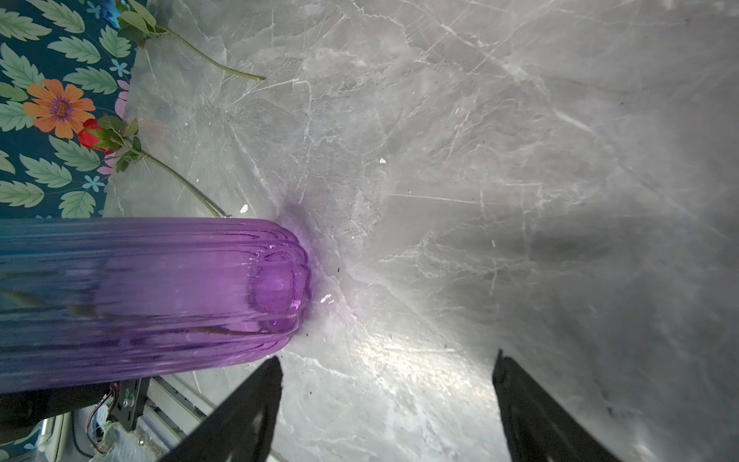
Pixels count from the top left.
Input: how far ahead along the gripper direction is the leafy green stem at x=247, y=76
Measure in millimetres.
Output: 293 millimetres in the pointing direction.
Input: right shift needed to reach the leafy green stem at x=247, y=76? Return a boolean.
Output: false
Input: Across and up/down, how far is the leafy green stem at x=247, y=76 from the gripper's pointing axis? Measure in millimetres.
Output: Go 166 millimetres to the left and 100 millimetres up.
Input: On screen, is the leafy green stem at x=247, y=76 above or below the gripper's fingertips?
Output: In the photo, the leafy green stem at x=247, y=76 is above the gripper's fingertips.
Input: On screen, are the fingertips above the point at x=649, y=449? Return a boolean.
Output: True.
